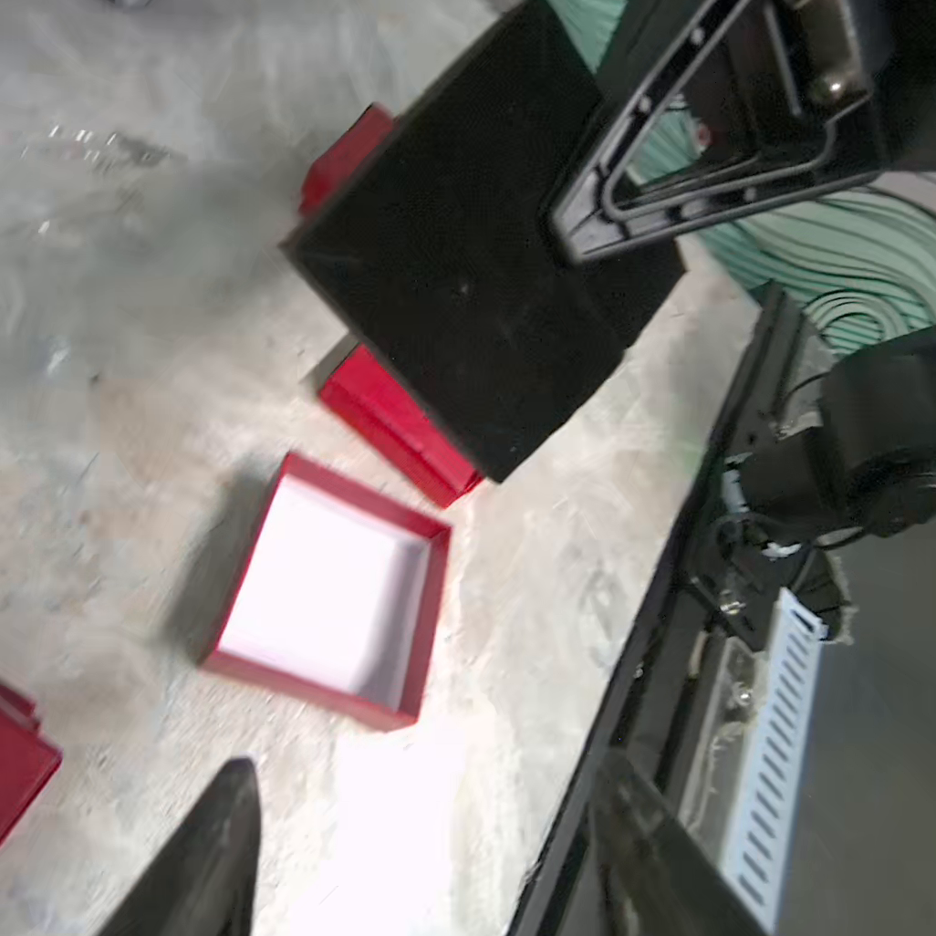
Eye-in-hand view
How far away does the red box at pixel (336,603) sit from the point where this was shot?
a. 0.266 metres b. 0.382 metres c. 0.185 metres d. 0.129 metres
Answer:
a.
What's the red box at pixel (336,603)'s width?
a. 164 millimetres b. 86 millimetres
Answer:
b.
